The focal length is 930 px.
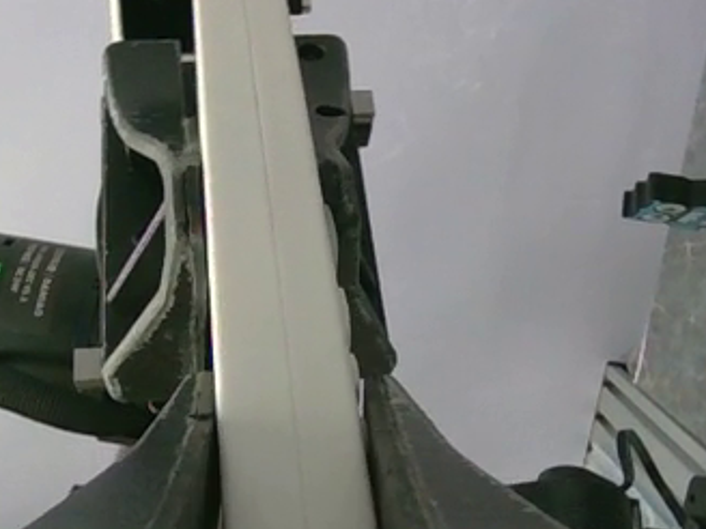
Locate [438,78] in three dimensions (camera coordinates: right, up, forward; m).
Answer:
(0.066, 0.146, 0.738)

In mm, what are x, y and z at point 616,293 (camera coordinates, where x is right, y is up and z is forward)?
(214, -24, 768)

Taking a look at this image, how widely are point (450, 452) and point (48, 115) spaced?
0.698m

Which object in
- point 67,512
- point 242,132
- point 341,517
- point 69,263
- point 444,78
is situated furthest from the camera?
point 444,78

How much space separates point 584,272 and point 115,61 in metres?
0.576

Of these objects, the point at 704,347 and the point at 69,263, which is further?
the point at 704,347

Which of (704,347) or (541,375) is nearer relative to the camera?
(704,347)

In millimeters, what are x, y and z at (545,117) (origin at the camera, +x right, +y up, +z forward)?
(151, 116, 744)

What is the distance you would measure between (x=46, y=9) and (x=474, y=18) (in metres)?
0.336

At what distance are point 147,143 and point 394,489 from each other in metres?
0.124

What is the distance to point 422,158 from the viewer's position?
749 millimetres

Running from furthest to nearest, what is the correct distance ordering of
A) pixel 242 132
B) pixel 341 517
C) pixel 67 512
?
pixel 242 132 → pixel 341 517 → pixel 67 512

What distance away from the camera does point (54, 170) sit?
0.748 m

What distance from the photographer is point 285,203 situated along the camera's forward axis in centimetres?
15.0

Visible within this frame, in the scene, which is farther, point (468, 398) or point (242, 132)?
point (468, 398)

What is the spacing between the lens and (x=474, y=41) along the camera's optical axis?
73.4 cm

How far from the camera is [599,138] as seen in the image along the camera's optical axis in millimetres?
746

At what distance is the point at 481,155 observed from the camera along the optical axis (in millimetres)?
749

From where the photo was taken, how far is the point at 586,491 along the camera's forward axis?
47.0cm

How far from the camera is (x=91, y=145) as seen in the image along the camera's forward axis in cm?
74.5

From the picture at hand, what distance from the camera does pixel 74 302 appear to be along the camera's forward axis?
307 mm

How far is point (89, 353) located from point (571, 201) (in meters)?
0.578
